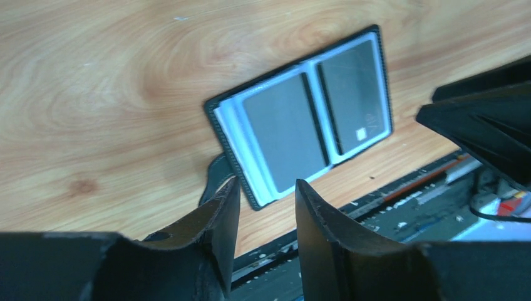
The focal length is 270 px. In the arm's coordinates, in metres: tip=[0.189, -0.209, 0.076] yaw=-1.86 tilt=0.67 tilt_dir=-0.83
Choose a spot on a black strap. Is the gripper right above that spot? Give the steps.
Black strap: at (220, 172)
Spot straight below the gripper: (236, 151)
Gap right in the image ≈ -0.011 m
Gap up in the image ≈ -0.018 m
Image right, in the arm's axes = (cos(yaw), sin(yaw)) = (cos(-1.86), sin(-1.86)) = (-0.285, -0.958)
Image up, in the arm's axes = (-sin(yaw), cos(yaw)) = (0.958, -0.285)
Move = gap right * image right + gap up * image up = -0.011 * (-0.285, -0.958) + (-0.018) * (0.958, -0.285) = (-0.014, 0.016) m
Target = tip + move = (0.189, -0.209) + (-0.014, 0.016) = (0.175, -0.193) m
Distance to move = sqrt((-0.014)^2 + 0.016^2) = 0.021 m
Lined up (within 0.02 m)? 0.021 >= 0.02, so no
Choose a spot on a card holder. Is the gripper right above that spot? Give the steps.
Card holder: at (303, 117)
Spot straight below the gripper: (236, 151)
Gap right in the image ≈ 0.053 m
Gap up in the image ≈ 0.023 m
Image right, in the arm's axes = (cos(yaw), sin(yaw)) = (cos(-1.86), sin(-1.86)) = (-0.285, -0.958)
Image up, in the arm's axes = (-sin(yaw), cos(yaw)) = (0.958, -0.285)
Move = gap right * image right + gap up * image up = 0.053 * (-0.285, -0.958) + 0.023 * (0.958, -0.285) = (0.007, -0.057) m
Target = tip + move = (0.189, -0.209) + (0.007, -0.057) = (0.196, -0.266) m
Distance to move = sqrt(0.007^2 + (-0.057)^2) = 0.057 m
Lined up (within 0.02 m)? 0.057 >= 0.02, so no
